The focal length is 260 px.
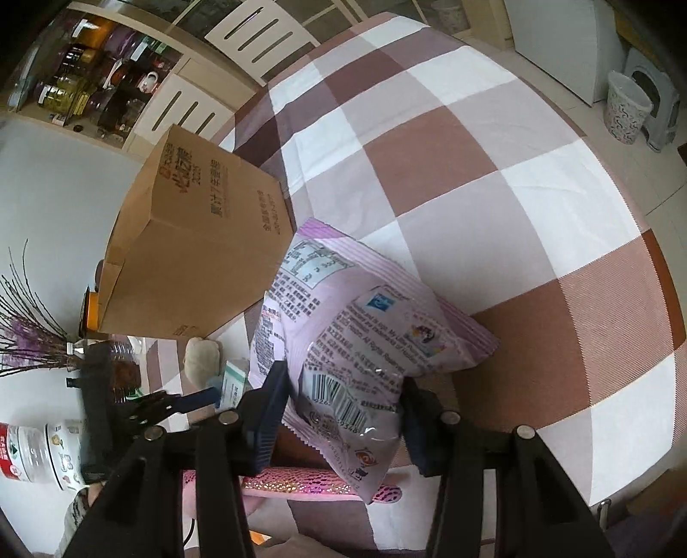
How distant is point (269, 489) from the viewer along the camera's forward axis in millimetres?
191

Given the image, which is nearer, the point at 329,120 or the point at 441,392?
the point at 441,392

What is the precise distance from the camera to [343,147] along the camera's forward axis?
0.879 ft

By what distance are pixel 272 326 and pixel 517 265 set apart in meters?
0.175

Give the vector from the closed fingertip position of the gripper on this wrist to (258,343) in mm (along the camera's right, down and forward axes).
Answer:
(-45, -10, 11)

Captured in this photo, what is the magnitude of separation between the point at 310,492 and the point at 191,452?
17.6 centimetres

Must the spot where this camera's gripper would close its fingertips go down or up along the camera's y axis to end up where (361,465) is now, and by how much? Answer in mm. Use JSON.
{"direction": "down", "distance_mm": 33}

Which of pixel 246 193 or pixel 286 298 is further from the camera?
pixel 246 193

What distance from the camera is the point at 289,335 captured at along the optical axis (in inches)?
4.25

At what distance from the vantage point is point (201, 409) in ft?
1.140

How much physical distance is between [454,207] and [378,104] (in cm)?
17.3

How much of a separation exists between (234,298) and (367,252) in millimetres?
203

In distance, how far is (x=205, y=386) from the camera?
310 mm

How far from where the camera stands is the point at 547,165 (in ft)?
0.495

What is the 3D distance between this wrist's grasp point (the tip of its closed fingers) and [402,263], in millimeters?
119

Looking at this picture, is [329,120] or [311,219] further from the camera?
[329,120]

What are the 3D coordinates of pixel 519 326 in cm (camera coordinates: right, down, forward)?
(13.2, 2.2, 15.8)

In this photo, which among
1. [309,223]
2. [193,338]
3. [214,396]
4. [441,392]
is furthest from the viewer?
[193,338]

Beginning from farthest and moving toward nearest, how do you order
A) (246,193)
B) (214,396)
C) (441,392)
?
(214,396), (246,193), (441,392)

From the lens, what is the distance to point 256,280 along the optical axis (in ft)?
0.842

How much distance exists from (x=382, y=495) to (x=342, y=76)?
505 mm

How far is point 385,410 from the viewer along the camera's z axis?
88mm

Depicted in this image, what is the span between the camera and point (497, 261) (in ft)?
0.567

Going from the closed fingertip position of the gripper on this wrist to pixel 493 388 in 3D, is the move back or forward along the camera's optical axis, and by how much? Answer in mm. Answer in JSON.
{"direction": "forward", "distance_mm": 32}

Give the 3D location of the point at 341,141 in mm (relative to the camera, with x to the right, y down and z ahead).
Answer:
(5, -183, 272)

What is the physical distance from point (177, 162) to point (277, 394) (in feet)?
0.669

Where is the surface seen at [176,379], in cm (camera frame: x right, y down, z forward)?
(-29.8, 15.3, 40.3)
